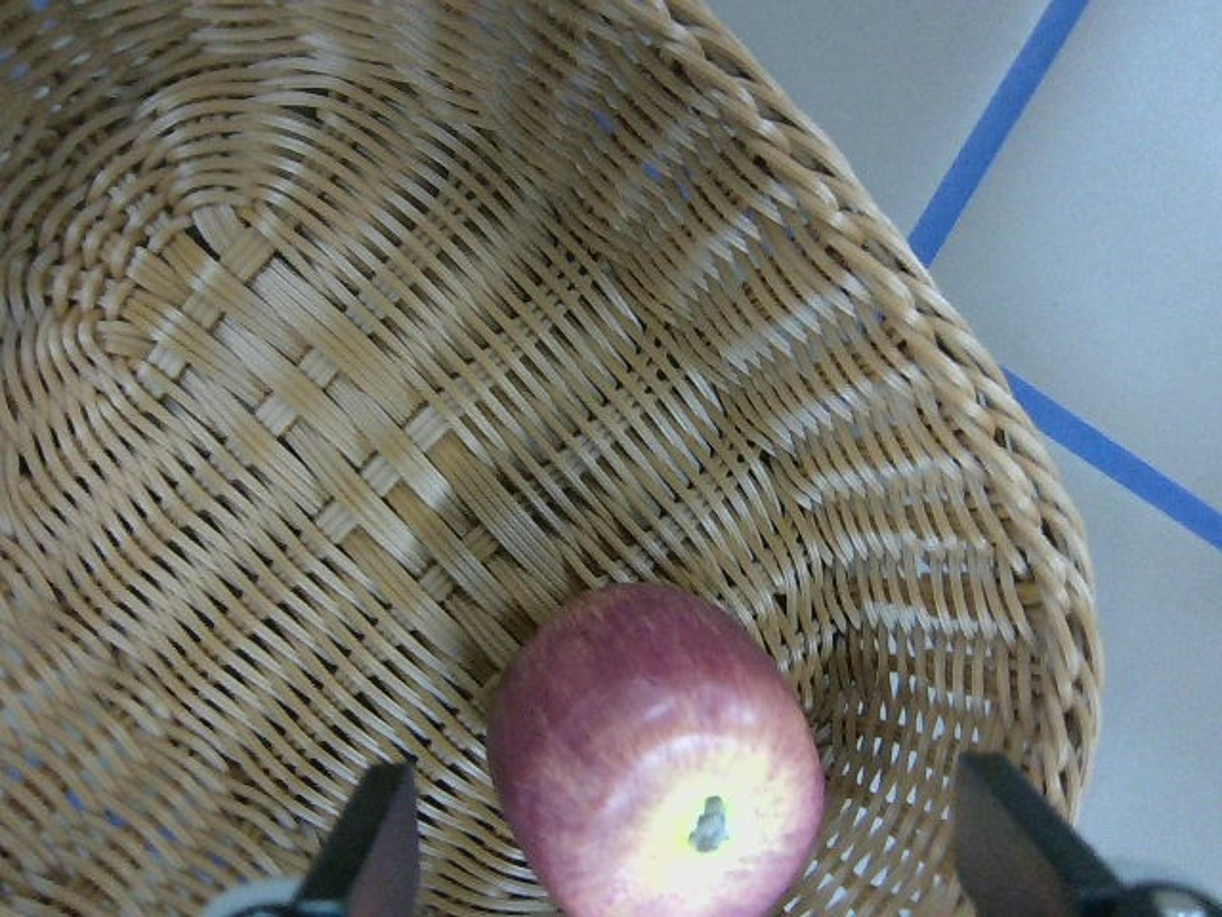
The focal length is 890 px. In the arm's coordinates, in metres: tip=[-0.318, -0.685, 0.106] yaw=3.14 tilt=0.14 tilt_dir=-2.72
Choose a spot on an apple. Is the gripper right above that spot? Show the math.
Apple: at (655, 768)
Spot straight below the gripper: (652, 722)
Gap right in the picture ≈ 0.000 m
Gap up in the picture ≈ -0.010 m
Picture right, in the arm's axes = (cos(yaw), sin(yaw)) = (cos(3.14), sin(3.14)) = (-1.000, 0.002)
Picture up, in the arm's axes = (-sin(yaw), cos(yaw)) = (-0.002, -1.000)
Move = gap right × picture right + gap up × picture up = 0.000 × (-1.000, 0.002) + (-0.010) × (-0.002, -1.000) = (0.000, 0.010) m
Target = tip + move = (-0.318, -0.685) + (0.000, 0.010) = (-0.318, -0.675) m
Distance to move = √(0.000² + 0.010²) = 0.010 m
Lined up (within 0.02 m)? 0.010 < 0.02, so yes
